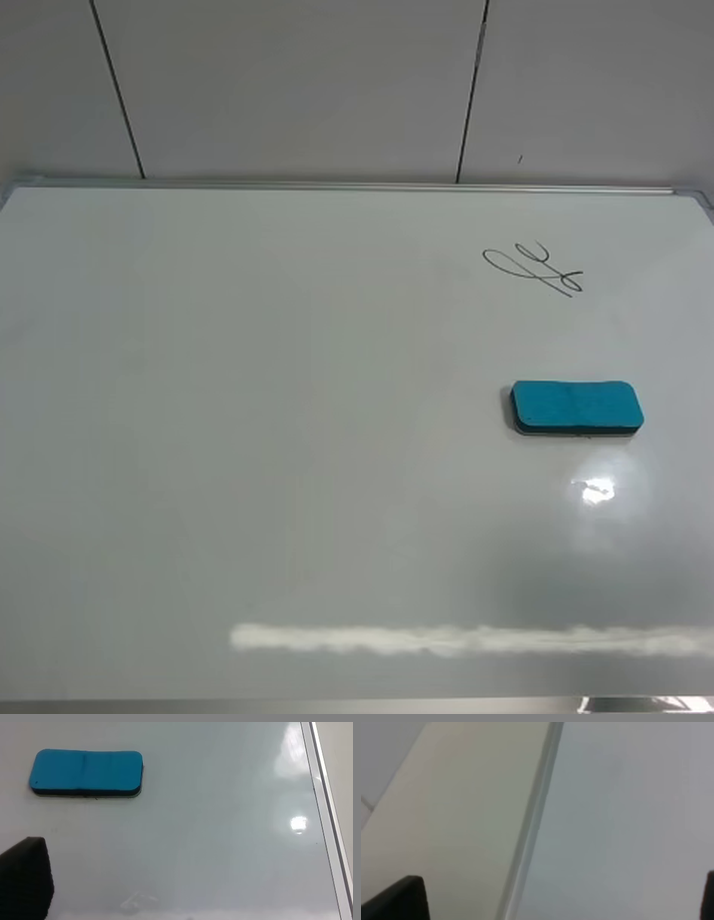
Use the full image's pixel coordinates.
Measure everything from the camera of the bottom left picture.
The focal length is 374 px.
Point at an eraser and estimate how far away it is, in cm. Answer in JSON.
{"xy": [86, 772], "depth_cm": 37.7}
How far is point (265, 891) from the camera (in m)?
0.341
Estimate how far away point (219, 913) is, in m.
0.327
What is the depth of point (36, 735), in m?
0.423
